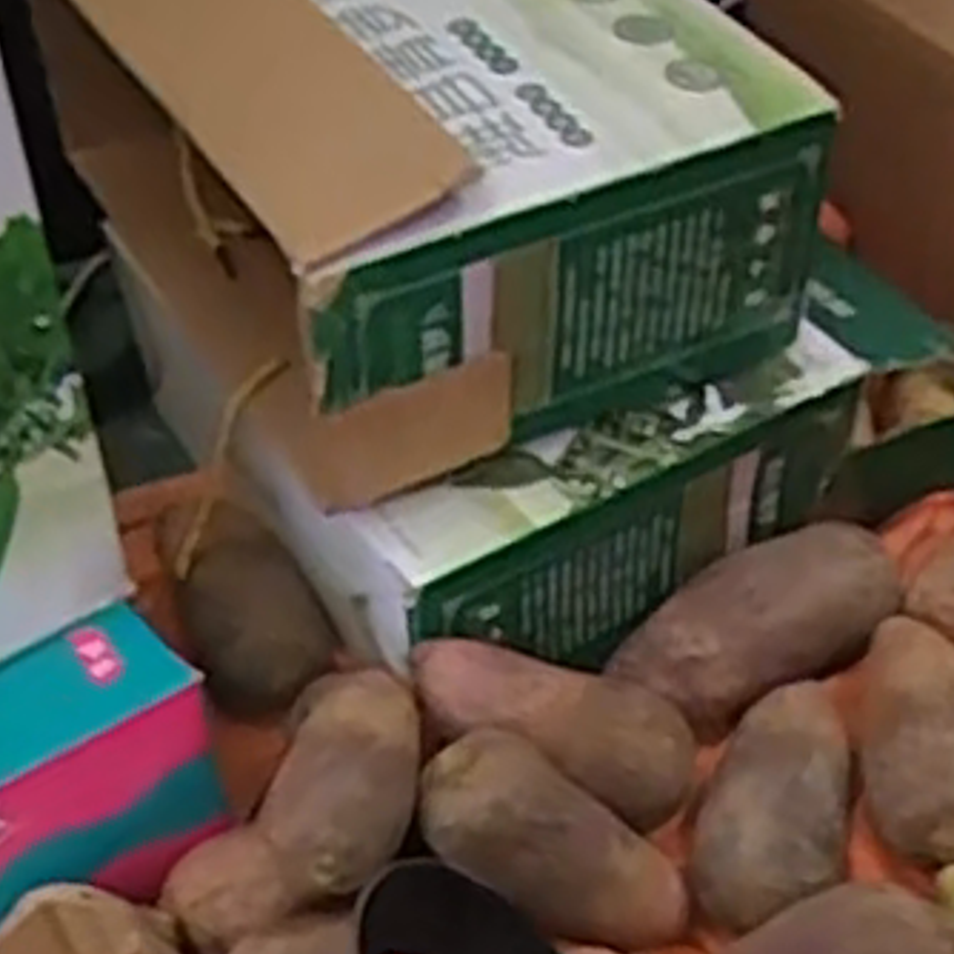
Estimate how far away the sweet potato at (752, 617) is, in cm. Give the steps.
Endpoints: (617, 680), (875, 534)
True size ≈ 15.2 cm
Size in pixels = √((875 − 617)² + (680 − 534)²) = 296 px
Focal length ≈ 1670 px
Depth = focal length × true size ÷ size in pixels = 1670 × 15.2 ÷ 296 = 85.8 cm
